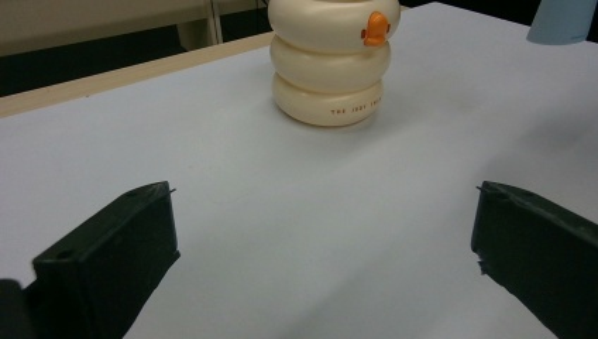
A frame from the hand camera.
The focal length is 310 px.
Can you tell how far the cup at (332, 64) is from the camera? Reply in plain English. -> Roughly 23.3 centimetres.
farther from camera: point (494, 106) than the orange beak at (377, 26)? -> Yes.
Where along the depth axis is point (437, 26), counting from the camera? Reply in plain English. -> Somewhere near 46.6 centimetres.
